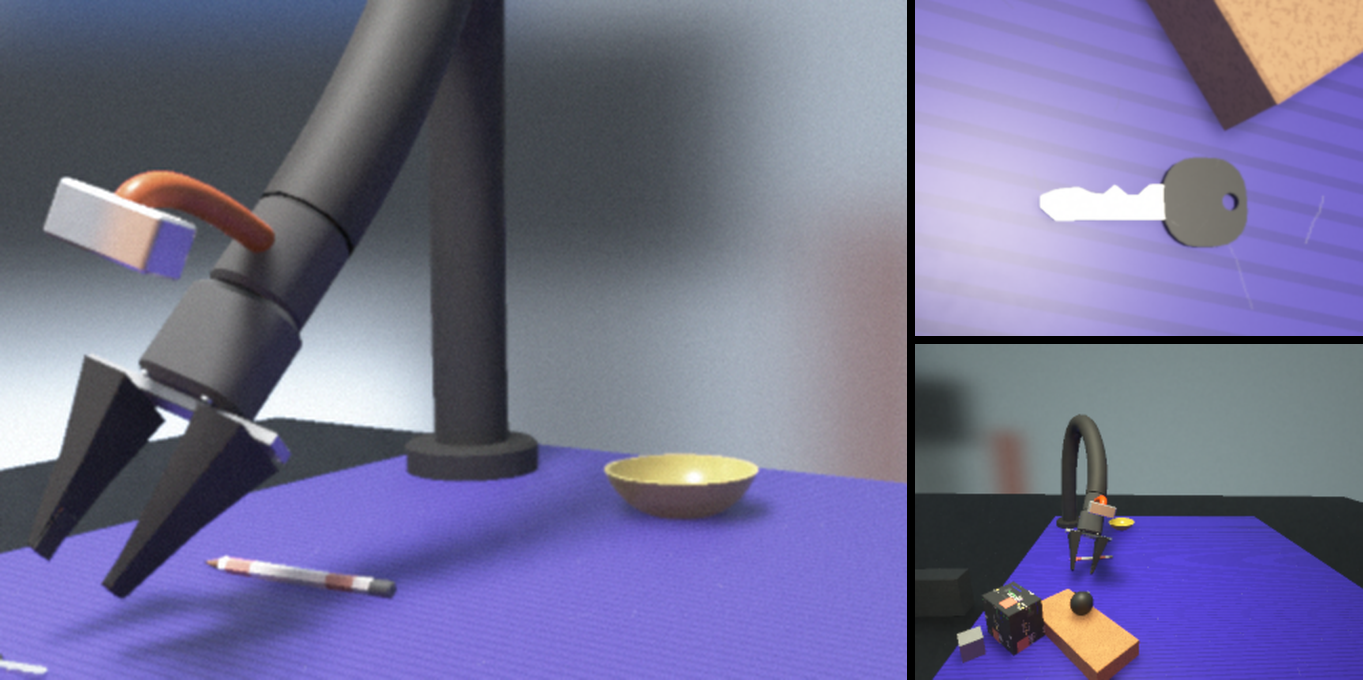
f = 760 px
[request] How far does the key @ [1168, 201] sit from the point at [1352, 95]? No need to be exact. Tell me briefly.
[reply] approx 6 cm
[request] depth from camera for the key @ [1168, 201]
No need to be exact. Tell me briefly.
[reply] I'd say 17 cm.
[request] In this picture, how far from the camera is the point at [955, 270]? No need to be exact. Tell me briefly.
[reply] Maybe 16 cm.
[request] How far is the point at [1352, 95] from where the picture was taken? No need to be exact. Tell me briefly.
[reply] About 19 cm from the camera.
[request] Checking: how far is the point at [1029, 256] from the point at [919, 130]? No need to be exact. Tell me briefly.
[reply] Straight line: 3 cm.
